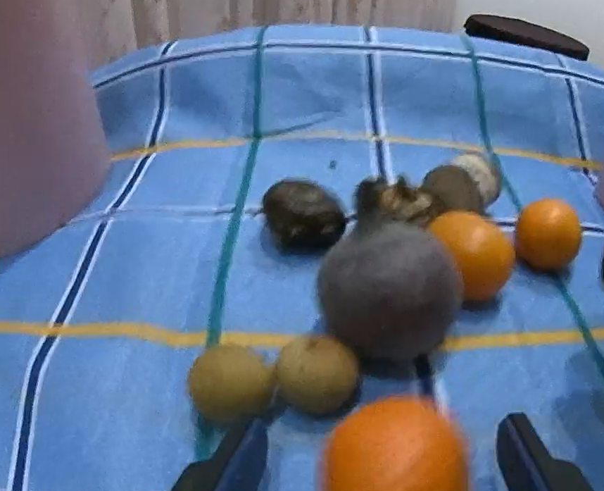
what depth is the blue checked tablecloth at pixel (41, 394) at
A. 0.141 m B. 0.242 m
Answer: A. 0.141 m
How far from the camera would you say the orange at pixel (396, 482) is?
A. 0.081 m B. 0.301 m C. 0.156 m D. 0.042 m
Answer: A. 0.081 m
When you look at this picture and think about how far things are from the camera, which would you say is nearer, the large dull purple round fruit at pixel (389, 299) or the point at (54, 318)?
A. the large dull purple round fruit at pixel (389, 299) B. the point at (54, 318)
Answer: A. the large dull purple round fruit at pixel (389, 299)
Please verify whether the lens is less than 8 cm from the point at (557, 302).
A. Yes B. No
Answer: B. No
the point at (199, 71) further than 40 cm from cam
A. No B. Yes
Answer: A. No
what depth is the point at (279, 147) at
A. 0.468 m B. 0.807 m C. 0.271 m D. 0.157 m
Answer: C. 0.271 m
